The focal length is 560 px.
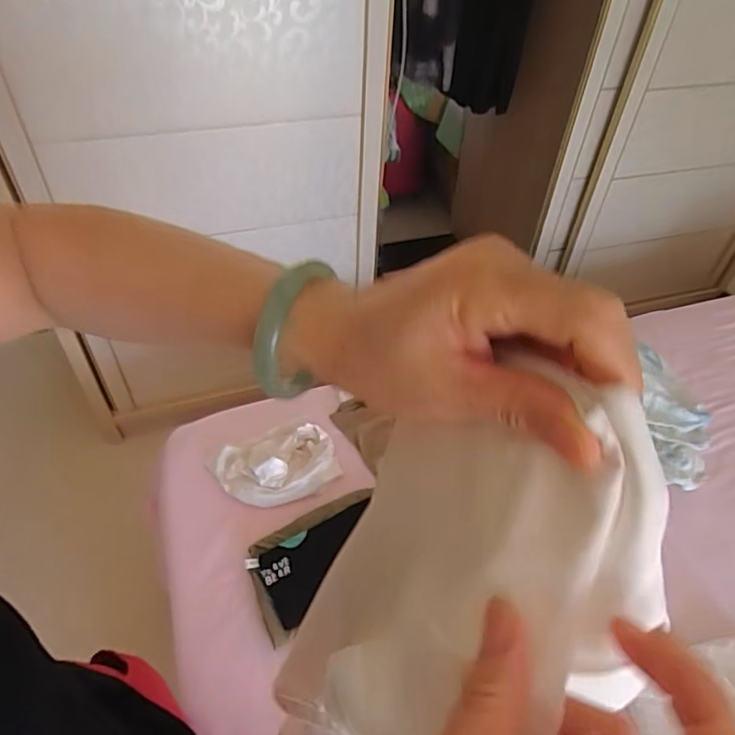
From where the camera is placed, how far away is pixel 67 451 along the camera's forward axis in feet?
5.449

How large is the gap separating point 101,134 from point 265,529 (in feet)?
2.784

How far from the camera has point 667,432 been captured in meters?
1.170

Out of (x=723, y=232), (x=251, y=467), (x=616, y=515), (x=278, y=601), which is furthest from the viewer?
(x=723, y=232)

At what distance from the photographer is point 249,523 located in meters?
0.983

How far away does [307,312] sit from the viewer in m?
0.234

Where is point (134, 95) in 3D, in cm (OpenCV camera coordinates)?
(-45.6, -53.0, 112.1)

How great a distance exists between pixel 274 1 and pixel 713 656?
1365 mm

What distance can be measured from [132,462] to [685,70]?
191.0cm

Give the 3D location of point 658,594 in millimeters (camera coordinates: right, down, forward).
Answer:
(99, 77, 185)

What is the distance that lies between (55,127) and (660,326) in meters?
1.483

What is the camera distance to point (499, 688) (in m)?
0.164

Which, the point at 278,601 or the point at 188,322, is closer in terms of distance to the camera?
the point at 188,322

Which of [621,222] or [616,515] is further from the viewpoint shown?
[621,222]

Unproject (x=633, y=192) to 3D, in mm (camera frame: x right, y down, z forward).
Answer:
(806, -528, 1707)

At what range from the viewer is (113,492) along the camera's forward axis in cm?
170.8

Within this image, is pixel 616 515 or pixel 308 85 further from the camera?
pixel 308 85

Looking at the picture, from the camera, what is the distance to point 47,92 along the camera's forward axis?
42.22 inches

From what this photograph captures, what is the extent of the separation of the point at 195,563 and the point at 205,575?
0.109 feet

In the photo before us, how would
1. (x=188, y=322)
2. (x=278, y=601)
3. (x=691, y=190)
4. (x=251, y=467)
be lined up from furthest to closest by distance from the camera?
1. (x=691, y=190)
2. (x=251, y=467)
3. (x=278, y=601)
4. (x=188, y=322)

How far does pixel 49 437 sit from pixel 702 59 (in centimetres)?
208.5

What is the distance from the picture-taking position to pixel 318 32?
1136 mm

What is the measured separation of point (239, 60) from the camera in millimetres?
1136
